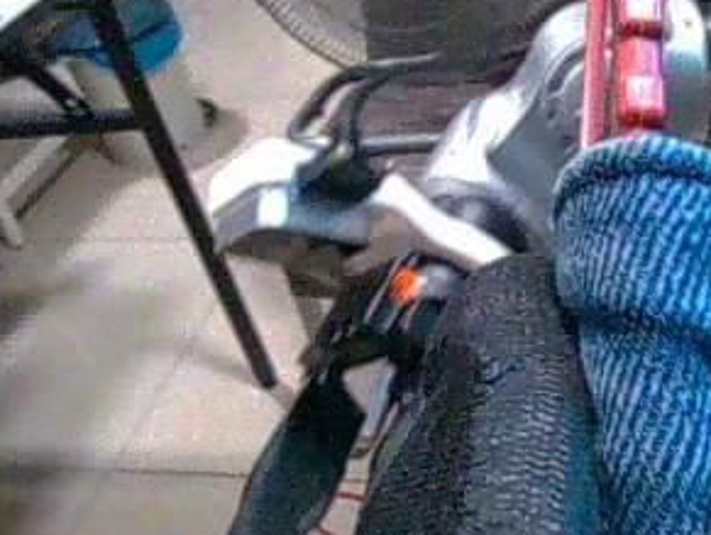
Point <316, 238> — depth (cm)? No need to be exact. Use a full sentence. Looking through the camera, point <316, 238> is about 33 centimetres away.
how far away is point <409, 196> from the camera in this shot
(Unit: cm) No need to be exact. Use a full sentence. From the viewpoint of this photo, point <409, 196> is 33 centimetres away.
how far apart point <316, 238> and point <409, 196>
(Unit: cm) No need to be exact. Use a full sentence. Between point <316, 238> and point <409, 196>, the distance is 3 centimetres.
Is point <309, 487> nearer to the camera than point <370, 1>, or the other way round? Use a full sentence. Out of point <370, 1> and point <309, 487>, closest to the camera is point <309, 487>.
